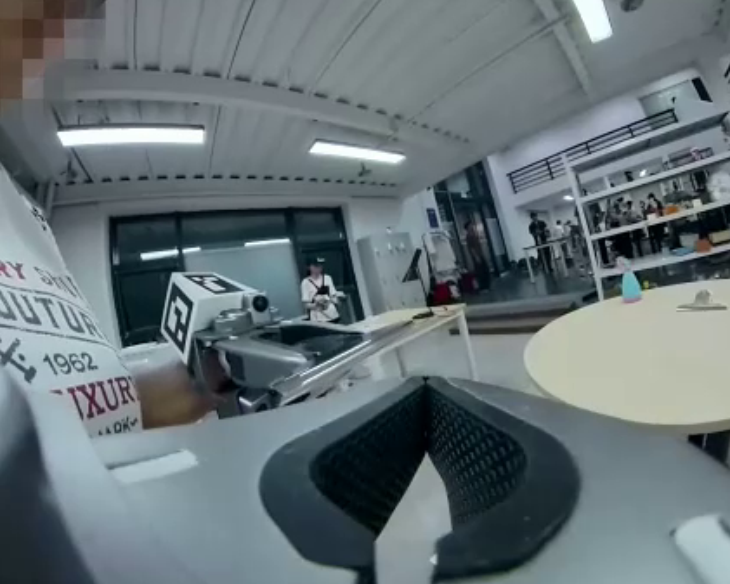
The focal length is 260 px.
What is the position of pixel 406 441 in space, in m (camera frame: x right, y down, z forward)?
(0.014, 0.059, 0.099)

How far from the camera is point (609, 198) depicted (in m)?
1.858

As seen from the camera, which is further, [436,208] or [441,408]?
[436,208]

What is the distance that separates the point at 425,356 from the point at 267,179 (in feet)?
10.330

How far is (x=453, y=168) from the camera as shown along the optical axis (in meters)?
3.522

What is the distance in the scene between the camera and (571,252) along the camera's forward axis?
379.4 centimetres

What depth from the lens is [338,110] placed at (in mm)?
2072

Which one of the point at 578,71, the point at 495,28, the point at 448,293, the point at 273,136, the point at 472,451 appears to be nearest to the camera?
the point at 472,451

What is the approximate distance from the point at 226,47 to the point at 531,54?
2.514 metres

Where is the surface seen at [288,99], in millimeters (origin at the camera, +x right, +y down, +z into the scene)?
(-706, -1522, 1817)

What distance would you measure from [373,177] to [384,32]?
8.394 ft

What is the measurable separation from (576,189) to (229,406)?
9.642 ft

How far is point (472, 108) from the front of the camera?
7.678 ft

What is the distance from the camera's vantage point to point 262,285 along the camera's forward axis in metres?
3.691

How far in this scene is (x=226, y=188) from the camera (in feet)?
10.436

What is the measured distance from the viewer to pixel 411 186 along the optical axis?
162.23 inches

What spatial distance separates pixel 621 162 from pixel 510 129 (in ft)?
4.942

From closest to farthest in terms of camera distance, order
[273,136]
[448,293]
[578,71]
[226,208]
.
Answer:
[578,71] → [273,136] → [226,208] → [448,293]

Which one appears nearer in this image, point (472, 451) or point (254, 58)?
point (472, 451)

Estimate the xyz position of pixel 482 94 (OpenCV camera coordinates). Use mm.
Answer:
(1175, -2087, 2075)

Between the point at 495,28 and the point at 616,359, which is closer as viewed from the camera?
the point at 616,359

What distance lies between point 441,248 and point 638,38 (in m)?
4.286

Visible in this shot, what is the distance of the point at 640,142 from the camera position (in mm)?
1318
